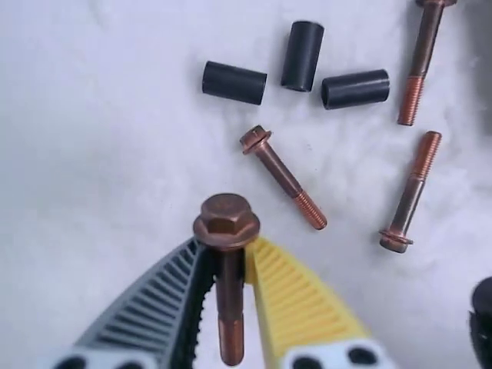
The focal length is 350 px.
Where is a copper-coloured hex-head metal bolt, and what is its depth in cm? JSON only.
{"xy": [254, 141], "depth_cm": 19.4}
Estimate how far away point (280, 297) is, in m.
0.095
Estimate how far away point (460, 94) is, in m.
0.206
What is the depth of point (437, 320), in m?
0.228
